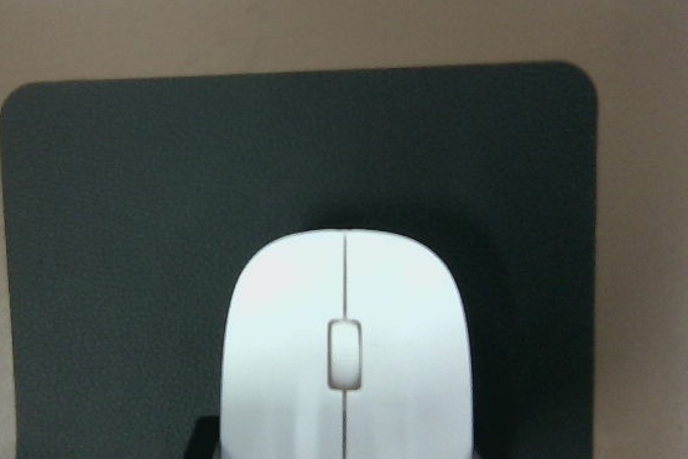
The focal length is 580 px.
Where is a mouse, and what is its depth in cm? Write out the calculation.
Pixel: (348, 402)
Opposite edges: (222, 381), (470, 381)
Apparent size = 470 - 222 = 248 px
Actual size: about 5.9 cm
Distance from the camera = focal length * actual size / apparent size = 580 * 5.9 / 248 = 13.8 cm
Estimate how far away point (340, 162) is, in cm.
15.8
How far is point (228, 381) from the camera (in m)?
0.137
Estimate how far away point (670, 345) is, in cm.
15.5
